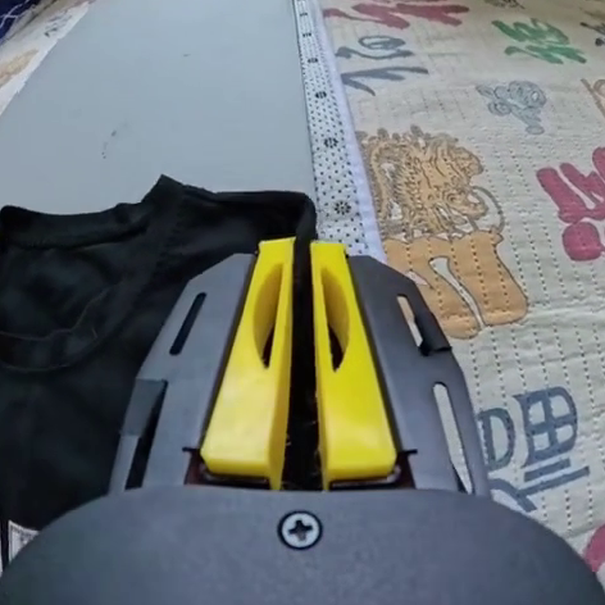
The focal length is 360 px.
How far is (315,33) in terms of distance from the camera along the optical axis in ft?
1.287

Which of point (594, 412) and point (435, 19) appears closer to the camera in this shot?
point (594, 412)

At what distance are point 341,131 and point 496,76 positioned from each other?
0.209 metres

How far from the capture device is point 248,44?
1.292 feet

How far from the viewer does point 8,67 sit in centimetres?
59.3

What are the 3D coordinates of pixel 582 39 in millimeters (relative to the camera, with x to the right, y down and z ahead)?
(428, -374, 347)

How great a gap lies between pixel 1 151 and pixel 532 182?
26.01 inches

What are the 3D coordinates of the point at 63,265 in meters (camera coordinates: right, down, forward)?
(-0.206, -0.026, 0.270)

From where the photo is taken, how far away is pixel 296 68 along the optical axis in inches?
14.00

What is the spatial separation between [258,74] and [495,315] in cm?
34.9

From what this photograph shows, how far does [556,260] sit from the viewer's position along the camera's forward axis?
23.9 cm

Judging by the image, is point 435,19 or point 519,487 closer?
point 519,487

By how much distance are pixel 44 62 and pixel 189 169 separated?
1.965 feet

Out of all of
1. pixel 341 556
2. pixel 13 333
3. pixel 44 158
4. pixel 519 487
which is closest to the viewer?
pixel 341 556

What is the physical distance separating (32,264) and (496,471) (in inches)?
15.73

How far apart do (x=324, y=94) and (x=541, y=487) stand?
15.19 inches

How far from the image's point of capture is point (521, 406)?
0.206 meters

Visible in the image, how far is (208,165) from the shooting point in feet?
0.994

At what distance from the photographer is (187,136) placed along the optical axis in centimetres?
32.5

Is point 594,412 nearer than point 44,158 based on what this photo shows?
Yes

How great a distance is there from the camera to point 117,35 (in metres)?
0.490

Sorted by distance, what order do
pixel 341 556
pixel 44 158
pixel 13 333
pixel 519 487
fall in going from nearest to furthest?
1. pixel 341 556
2. pixel 519 487
3. pixel 13 333
4. pixel 44 158

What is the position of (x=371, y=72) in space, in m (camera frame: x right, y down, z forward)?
(0.079, -0.255, 0.348)
